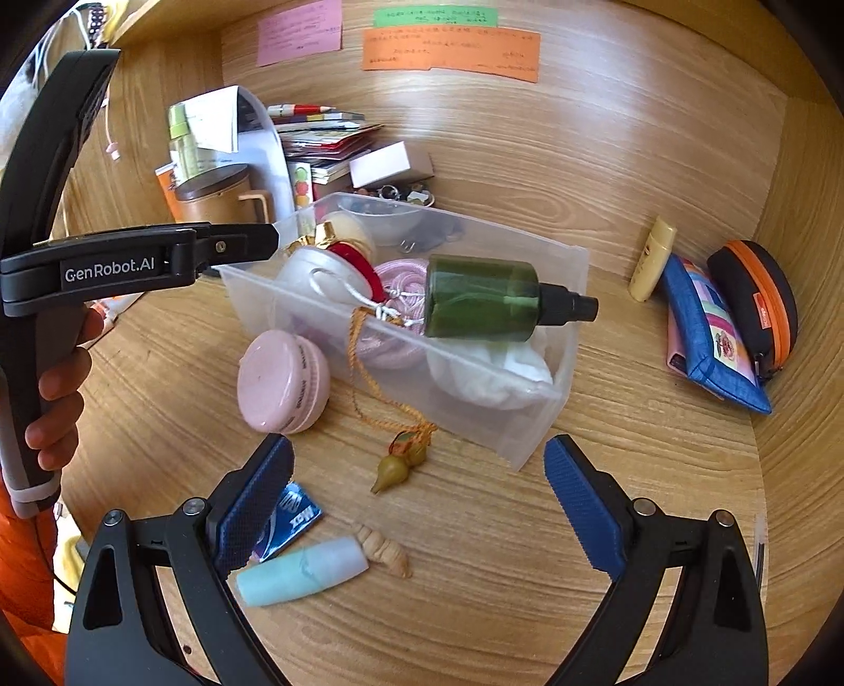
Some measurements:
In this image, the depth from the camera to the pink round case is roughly 0.164 meters.
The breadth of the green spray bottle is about 0.039 meters.
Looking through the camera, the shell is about 0.138 meters away.
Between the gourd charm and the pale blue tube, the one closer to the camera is the pale blue tube.
